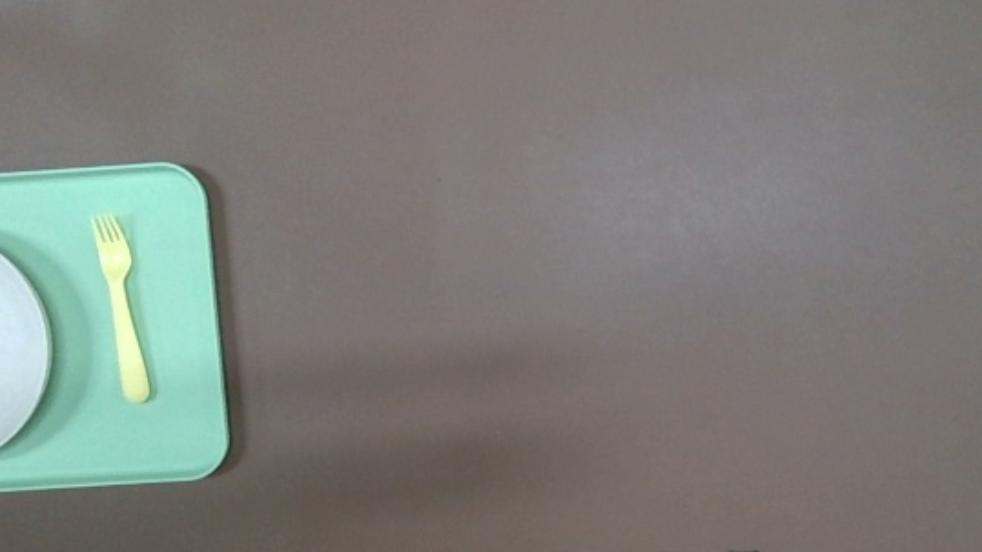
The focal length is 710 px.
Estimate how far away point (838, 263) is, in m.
0.581
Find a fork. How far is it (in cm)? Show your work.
Location: (122, 327)
Endpoints: (108, 216), (140, 403)
Size in pixels = sqrt((140 - 108)**2 + (403 - 216)**2) = 190 px
True size ~ 15.9 cm
Depth = focal length * true size / size in pixels = 710 * 15.9 / 190 = 59.4 cm
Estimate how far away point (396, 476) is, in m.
0.599
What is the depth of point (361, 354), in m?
0.592
